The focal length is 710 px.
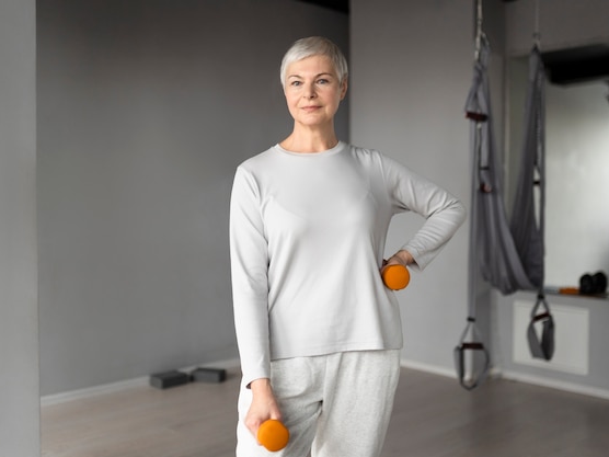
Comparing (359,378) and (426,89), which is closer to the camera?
(359,378)

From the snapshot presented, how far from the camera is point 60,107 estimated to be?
381 centimetres

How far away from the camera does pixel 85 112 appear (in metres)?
3.92

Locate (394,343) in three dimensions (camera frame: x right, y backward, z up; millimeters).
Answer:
(179, -1407, -228)

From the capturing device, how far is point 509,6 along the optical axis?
14.6 ft

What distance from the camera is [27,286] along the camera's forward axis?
210cm

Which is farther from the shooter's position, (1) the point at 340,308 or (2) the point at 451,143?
(2) the point at 451,143

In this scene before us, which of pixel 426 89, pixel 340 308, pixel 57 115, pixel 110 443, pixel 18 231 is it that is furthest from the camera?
pixel 426 89

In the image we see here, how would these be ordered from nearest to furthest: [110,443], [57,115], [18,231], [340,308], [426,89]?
[340,308], [18,231], [110,443], [57,115], [426,89]

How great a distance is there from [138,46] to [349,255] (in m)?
3.17

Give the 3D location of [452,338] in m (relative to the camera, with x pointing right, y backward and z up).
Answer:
(0.93, -4.44, -0.69)

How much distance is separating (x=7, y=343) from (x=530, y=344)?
2.66m

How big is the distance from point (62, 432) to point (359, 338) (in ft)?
8.15

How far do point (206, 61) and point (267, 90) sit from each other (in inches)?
20.9

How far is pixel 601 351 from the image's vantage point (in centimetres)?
402

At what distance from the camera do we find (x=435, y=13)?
14.6 ft

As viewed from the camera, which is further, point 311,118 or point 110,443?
point 110,443

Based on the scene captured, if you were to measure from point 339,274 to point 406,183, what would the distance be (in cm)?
28

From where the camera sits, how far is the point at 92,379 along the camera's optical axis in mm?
4015

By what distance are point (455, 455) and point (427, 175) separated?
2000 millimetres

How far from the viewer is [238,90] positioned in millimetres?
4670

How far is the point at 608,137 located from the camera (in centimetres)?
410

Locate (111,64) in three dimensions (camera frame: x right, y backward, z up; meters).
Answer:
(-1.09, -4.02, 0.93)
